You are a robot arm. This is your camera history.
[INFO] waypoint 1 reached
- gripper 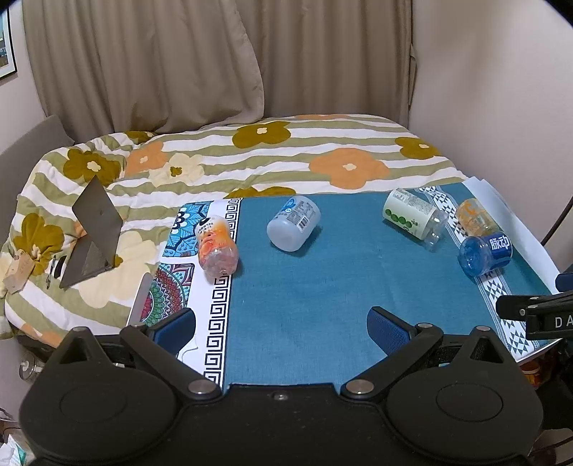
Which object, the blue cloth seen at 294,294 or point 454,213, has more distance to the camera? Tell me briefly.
Point 454,213 is farther.
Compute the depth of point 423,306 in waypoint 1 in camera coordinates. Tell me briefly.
About 0.334 metres.
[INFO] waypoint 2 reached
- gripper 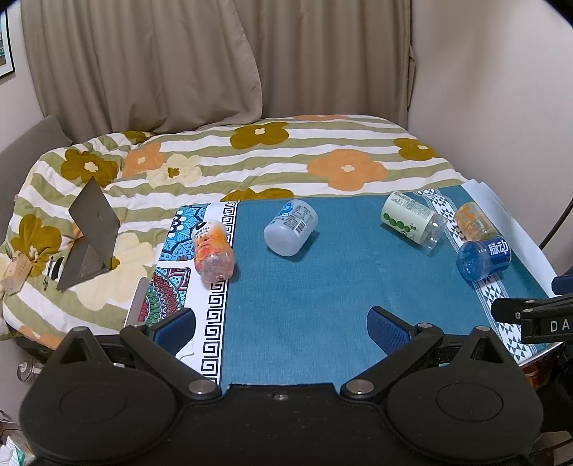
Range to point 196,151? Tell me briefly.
The camera is 1.093 metres from point 196,151.
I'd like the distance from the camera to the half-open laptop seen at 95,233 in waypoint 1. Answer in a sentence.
The camera is 0.610 metres from the half-open laptop seen at 95,233 in waypoint 1.
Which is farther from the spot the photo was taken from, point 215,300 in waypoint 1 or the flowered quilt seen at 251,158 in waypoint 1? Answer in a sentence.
The flowered quilt seen at 251,158 in waypoint 1 sits farther back.
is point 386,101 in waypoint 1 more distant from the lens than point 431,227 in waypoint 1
yes
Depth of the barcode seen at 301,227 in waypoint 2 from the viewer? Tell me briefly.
Around 0.391 metres.
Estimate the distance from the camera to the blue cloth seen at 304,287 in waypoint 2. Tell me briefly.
0.378 metres from the camera.
